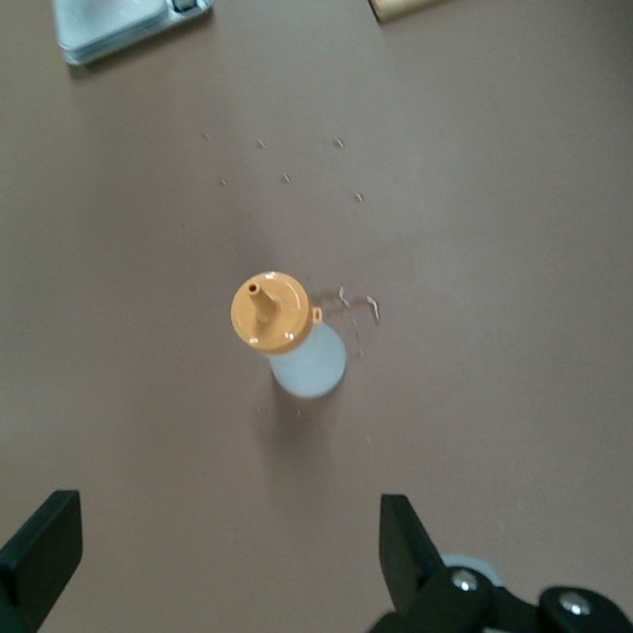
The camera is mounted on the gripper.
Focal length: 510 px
How far is the orange cap from where the fingertips are?
Approximately 0.179 metres.
